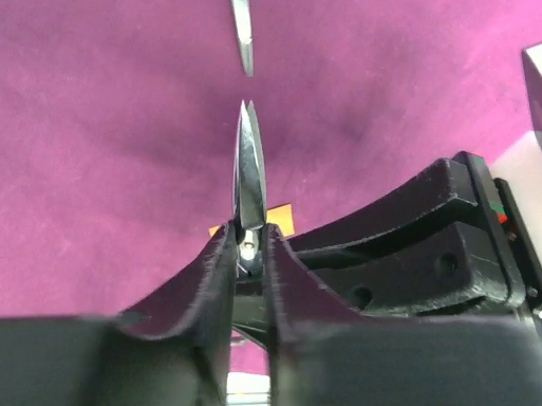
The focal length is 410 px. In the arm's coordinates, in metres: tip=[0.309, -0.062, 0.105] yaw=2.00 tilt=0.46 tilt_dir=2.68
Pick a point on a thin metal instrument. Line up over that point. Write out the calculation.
Thin metal instrument: at (249, 201)
Spot straight below the gripper: (251, 228)
Error right in the image: about -0.001 m
Error up in the image: about 0.014 m
Image right, in the arm's axes = (cos(yaw), sin(yaw)) = (cos(2.00), sin(2.00)) = (-0.416, 0.909)
Image up, in the arm's axes = (-sin(yaw), cos(yaw)) = (-0.909, -0.416)
Move = error right * image right + error up * image up = -0.001 * (-0.416, 0.909) + 0.014 * (-0.909, -0.416) = (-0.012, -0.007) m
Goal = tip + move = (0.309, -0.062) + (-0.012, -0.007) = (0.297, -0.069) m
Length of the move = sqrt((-0.012)^2 + (-0.007)^2) = 0.014 m
Already lined up (within 0.02 m)? 0.014 < 0.02, so yes
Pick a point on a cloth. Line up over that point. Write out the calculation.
Cloth: at (88, 82)
Spot straight below the gripper: (251, 228)
Error right in the image: about -0.048 m
Error up in the image: about 0.028 m
Image right, in the arm's axes = (cos(yaw), sin(yaw)) = (cos(2.00), sin(2.00)) = (-0.416, 0.909)
Image up, in the arm's axes = (-sin(yaw), cos(yaw)) = (-0.909, -0.416)
Move = error right * image right + error up * image up = -0.048 * (-0.416, 0.909) + 0.028 * (-0.909, -0.416) = (-0.005, -0.055) m
Goal = tip + move = (0.309, -0.062) + (-0.005, -0.055) = (0.304, -0.117) m
Length of the move = sqrt((-0.005)^2 + (-0.055)^2) = 0.055 m
Already lined up (within 0.02 m)? 0.055 >= 0.02, so no
